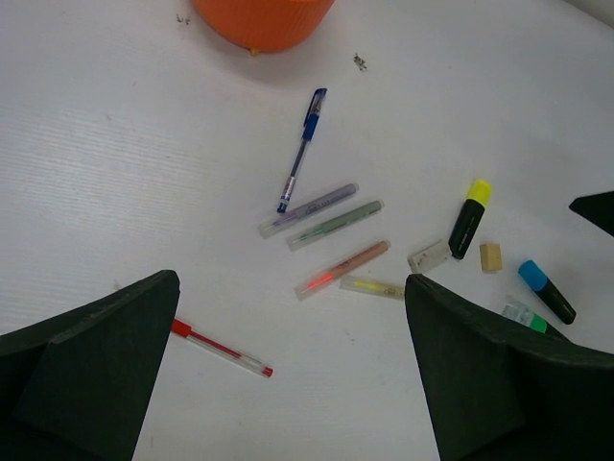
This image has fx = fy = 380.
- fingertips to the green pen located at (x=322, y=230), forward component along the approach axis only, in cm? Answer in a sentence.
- In the gripper's forward direction, the gap from the tips to the green pen located at (x=322, y=230) measures 16.3 cm.
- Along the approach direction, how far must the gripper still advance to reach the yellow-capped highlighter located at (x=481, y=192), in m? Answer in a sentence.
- Along the tool axis, the yellow-capped highlighter located at (x=481, y=192) sits beyond the tool tip by 0.253 m.
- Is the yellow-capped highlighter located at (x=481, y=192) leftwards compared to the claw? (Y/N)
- N
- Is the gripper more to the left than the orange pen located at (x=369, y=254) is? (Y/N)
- Y
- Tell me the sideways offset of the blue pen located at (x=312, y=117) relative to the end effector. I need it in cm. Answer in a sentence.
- The left-right offset of the blue pen located at (x=312, y=117) with respect to the end effector is 1.4 cm right.
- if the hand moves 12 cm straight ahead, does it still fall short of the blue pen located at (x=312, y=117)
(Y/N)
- Y
